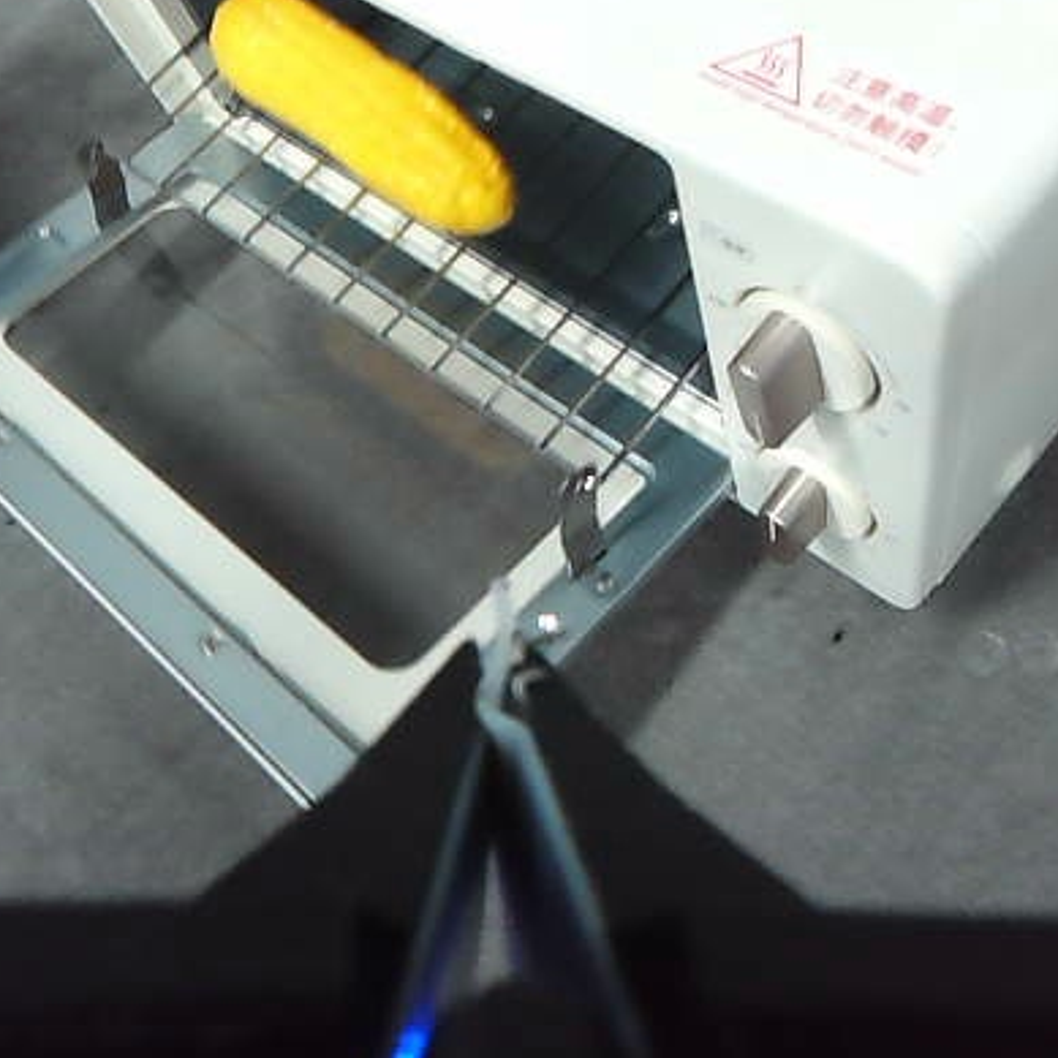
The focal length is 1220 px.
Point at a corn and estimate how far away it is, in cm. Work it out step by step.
Pixel: (357, 107)
Edge pixels: (332, 158), (398, 61)
Apparent size = √((398 - 332)² + (158 - 61)²) = 117 px
Physical size ≈ 3.7 cm
Depth = focal length · physical size / apparent size = 1220 · 3.7 / 117 = 38.6 cm
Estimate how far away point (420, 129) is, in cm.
36.7
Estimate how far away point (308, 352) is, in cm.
49.9
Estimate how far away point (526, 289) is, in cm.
44.9
